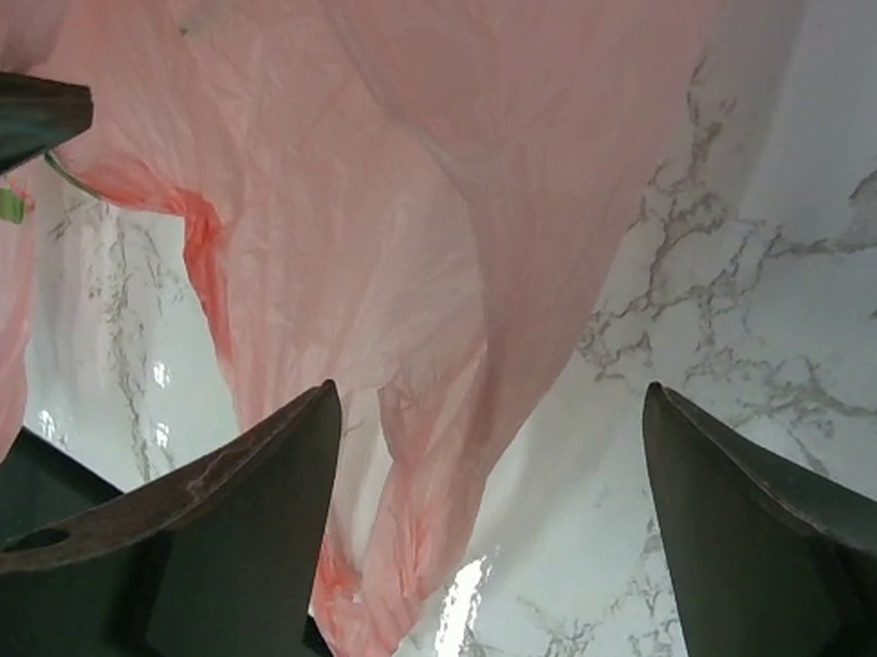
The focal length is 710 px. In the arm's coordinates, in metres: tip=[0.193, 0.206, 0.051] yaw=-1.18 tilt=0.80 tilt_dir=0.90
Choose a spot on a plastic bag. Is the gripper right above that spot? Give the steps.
Plastic bag: at (396, 87)
Going straight down, the gripper lands at: (562, 356)
Gap right in the image: about -0.046 m
Gap up in the image: about 0.071 m
Image right, in the arm's axes = (cos(yaw), sin(yaw)) = (cos(-1.18), sin(-1.18)) = (0.381, -0.925)
Image up, in the arm's axes = (-sin(yaw), cos(yaw)) = (0.925, 0.381)
Move = gap right * image right + gap up * image up = -0.046 * (0.381, -0.925) + 0.071 * (0.925, 0.381) = (0.048, 0.070) m
New position = tip + move = (0.193, 0.206) + (0.048, 0.070) = (0.241, 0.276) m
Length of the move = sqrt(0.048^2 + 0.070^2) = 0.085 m
Lined up (within 0.02 m)? 0.085 >= 0.02, so no
